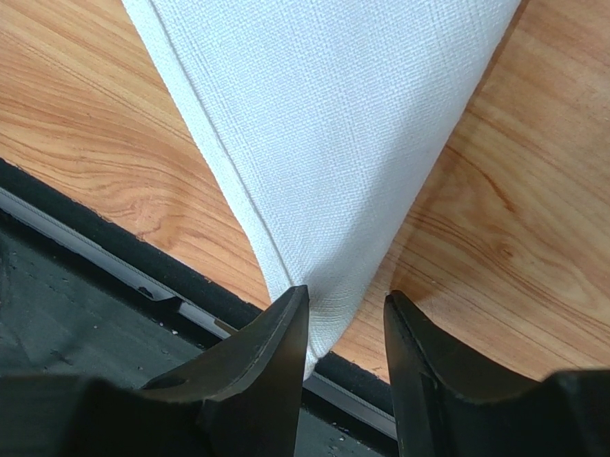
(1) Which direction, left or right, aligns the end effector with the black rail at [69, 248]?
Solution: For the black rail at [69, 248], it's left.
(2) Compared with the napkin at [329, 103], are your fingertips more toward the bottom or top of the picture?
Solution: The fingertips are nearer the bottom of the picture than the napkin at [329, 103].
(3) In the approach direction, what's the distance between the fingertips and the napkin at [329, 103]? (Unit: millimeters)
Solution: About 26 millimeters along the axis.
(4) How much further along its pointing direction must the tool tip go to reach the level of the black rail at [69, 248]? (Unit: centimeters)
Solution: The black rail at [69, 248]: 5 centimeters.
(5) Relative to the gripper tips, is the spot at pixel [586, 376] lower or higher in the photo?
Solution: The spot at pixel [586, 376] is lower in the photo.
